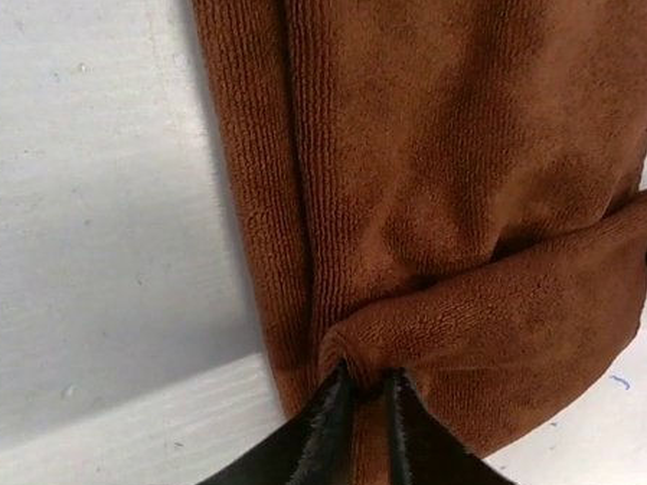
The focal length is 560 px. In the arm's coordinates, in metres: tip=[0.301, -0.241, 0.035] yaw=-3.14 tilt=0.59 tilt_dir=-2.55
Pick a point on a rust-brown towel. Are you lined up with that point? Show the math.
Rust-brown towel: pixel (437, 95)
Spot straight below the gripper: (371, 372)
Error right in the picture ≈ 0.027 m
Error up in the picture ≈ 0.065 m
Picture right, in the arm's axes = (cos(yaw), sin(yaw)) = (cos(-3.14), sin(-3.14)) = (-1.000, -0.002)
Picture up, in the arm's axes = (-sin(yaw), cos(yaw)) = (0.002, -1.000)
Move = error right × picture right + error up × picture up = 0.027 × (-1.000, -0.002) + 0.065 × (0.002, -1.000) = (-0.027, -0.065) m
Goal = tip + move = (0.301, -0.241) + (-0.027, -0.065) = (0.274, -0.306) m
Distance to move = √((-0.027)² + (-0.065)²) = 0.070 m
Lined up (within 0.02 m)? 0.070 ≥ 0.02, so no
